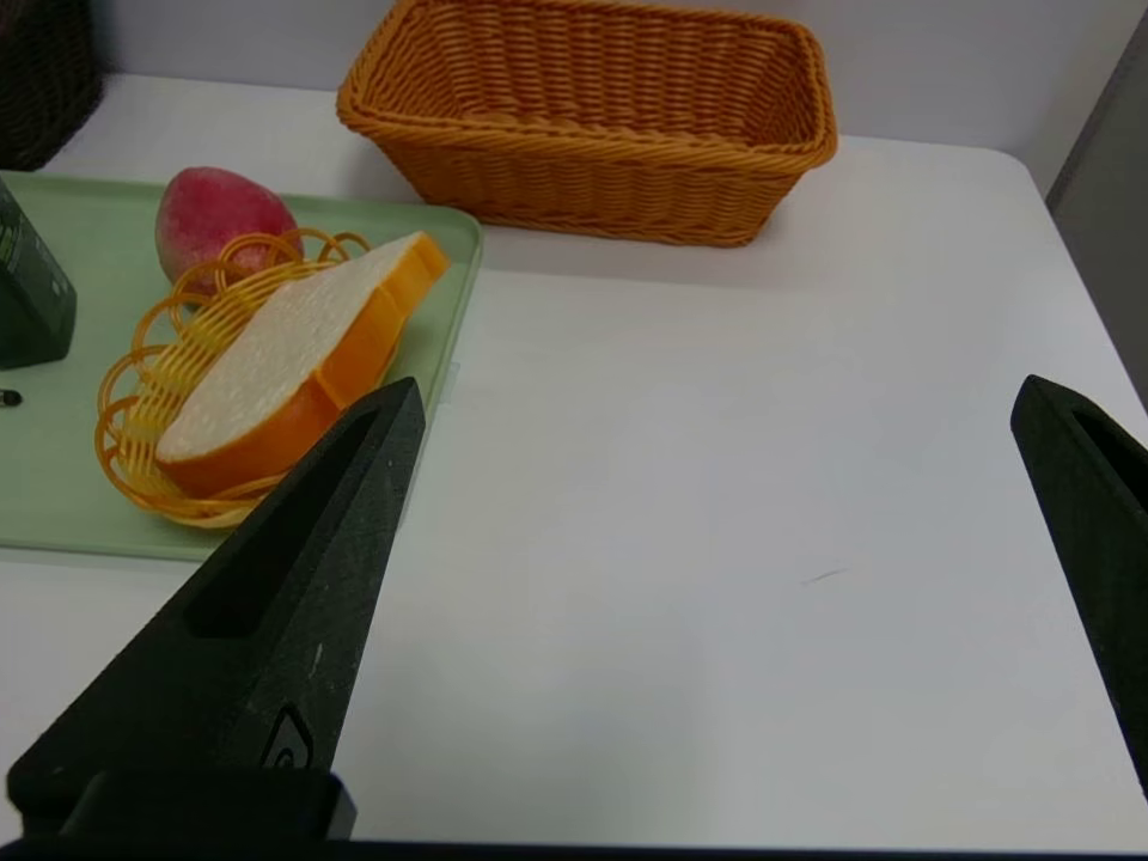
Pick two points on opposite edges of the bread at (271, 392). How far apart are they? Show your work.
Real span ~ 14.8 cm
Opposite edges: (179, 485), (428, 236)
Span in pixels = sqrt((428 - 179)**2 + (485 - 236)**2) = 352 px
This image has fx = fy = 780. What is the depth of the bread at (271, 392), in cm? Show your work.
Distance from the camera = focal length * real span / span in pixels = 780 * 14.8 / 352 = 32.8 cm
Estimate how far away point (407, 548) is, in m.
0.358
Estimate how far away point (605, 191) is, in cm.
47.6
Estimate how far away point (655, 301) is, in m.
0.478
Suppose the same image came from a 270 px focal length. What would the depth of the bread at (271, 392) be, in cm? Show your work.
Distance from the camera = focal length * real span / span in pixels = 270 * 14.8 / 352 = 11.4 cm
